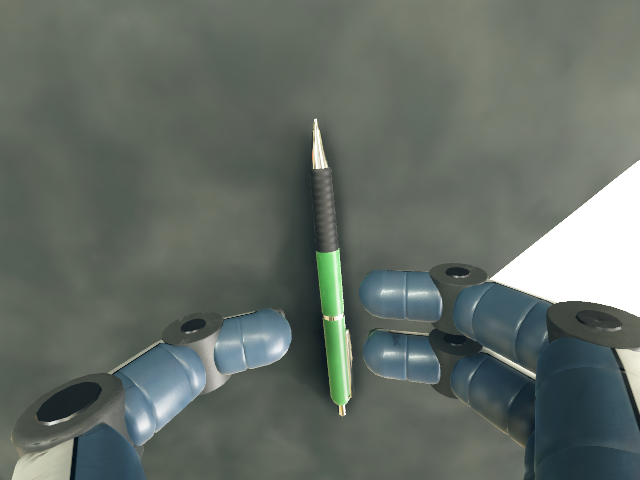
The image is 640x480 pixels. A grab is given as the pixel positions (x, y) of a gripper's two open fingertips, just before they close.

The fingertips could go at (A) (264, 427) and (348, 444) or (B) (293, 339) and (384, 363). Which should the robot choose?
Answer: B

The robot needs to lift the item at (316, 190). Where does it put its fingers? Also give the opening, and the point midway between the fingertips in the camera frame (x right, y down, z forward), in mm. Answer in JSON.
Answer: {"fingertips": [[283, 304], [377, 267]], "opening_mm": 46, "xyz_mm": [4, 21, 145]}

